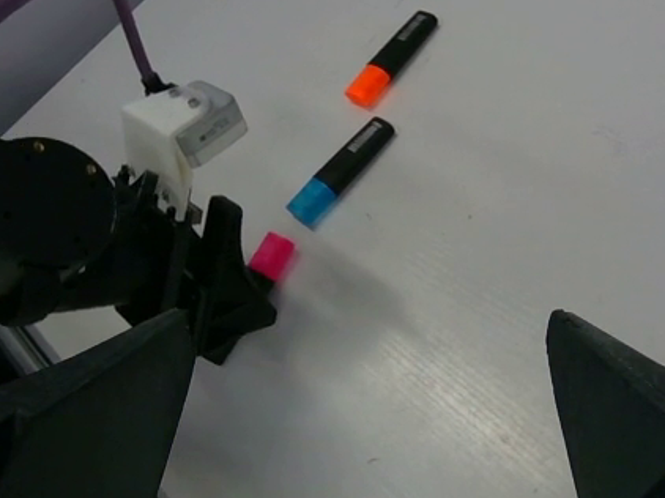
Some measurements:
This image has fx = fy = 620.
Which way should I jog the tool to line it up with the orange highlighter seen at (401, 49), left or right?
right
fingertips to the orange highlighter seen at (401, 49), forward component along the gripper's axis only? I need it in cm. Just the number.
38.2
